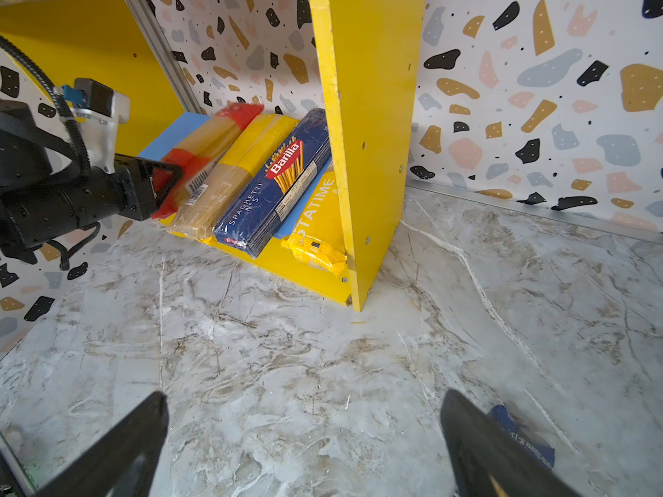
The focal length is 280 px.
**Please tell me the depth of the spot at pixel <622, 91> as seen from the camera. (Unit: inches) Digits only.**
15.2

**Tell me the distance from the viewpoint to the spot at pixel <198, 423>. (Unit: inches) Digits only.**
15.3

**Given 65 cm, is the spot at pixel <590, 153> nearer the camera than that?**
Yes

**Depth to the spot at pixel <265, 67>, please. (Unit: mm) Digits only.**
576

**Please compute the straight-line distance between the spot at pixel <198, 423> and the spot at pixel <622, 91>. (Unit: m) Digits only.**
0.696

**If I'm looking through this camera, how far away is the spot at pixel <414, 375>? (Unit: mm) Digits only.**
396

